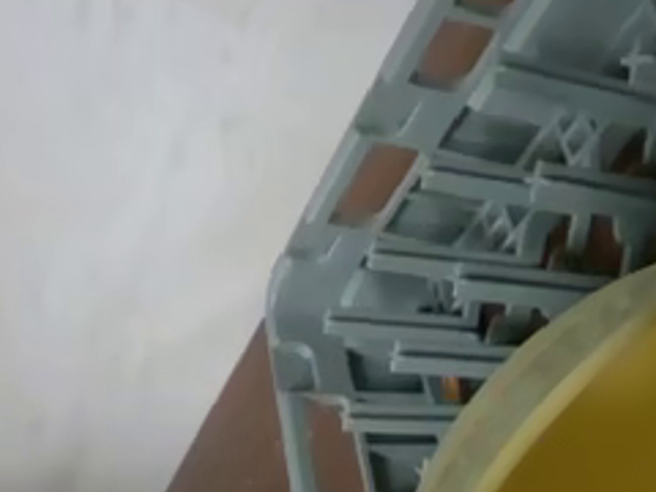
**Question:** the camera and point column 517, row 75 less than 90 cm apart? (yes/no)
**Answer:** yes

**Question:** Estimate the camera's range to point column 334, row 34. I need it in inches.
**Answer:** roughly 23 in

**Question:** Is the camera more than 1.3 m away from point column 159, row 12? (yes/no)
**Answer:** no

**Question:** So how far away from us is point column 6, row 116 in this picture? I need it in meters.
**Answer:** roughly 0.59 m

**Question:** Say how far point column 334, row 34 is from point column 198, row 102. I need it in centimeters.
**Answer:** roughly 10 cm

